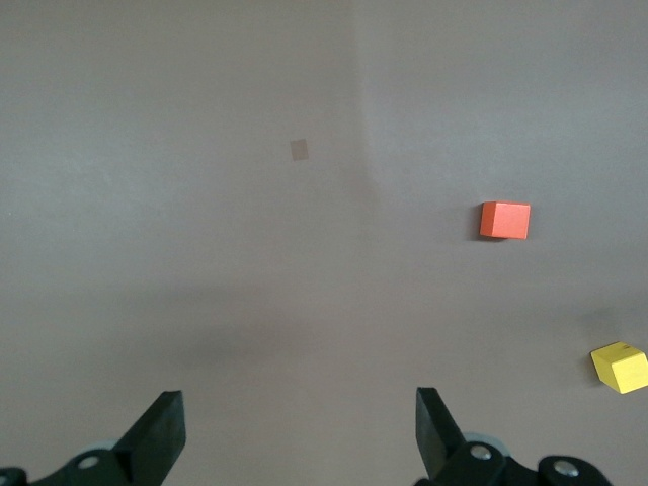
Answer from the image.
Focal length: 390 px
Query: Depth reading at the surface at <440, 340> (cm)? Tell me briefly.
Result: About 60.5 cm.
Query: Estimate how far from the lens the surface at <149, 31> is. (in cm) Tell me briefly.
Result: 56.6 cm.
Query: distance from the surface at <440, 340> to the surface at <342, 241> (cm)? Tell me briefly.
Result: They're about 21.6 cm apart.
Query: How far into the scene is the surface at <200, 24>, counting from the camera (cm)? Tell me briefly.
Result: About 56.4 cm.
